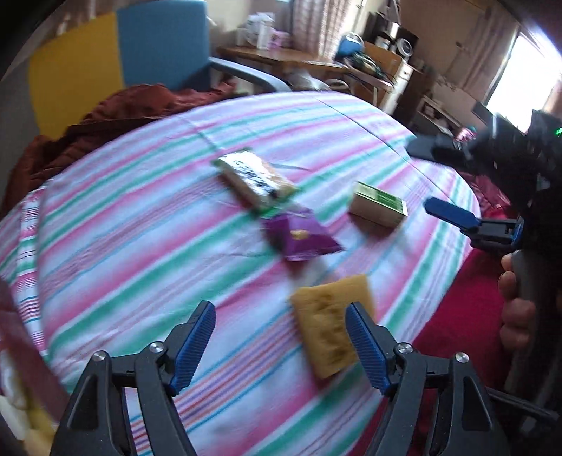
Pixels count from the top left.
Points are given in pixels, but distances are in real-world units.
How much is the distance from the spot at pixel (248, 322) to the spot at pixel (346, 75)? -> 1.802 m
Depth reading at the spot at pixel (332, 132)? -> Roughly 0.361 m.
Determine the distance from the spot at pixel (332, 132) to the spot at pixel (280, 367). -> Roughly 0.387 m.
ok so the spot at pixel (346, 75) and the spot at pixel (224, 266), which one is further away from the camera in this shot -> Farther: the spot at pixel (346, 75)
Can you estimate how far the spot at pixel (224, 266) is from the spot at pixel (427, 230)? -> It comes to 0.282 m.
From the camera's point of view, which is nearer: the spot at pixel (280, 367) or the spot at pixel (427, 230)? -> The spot at pixel (280, 367) is closest.
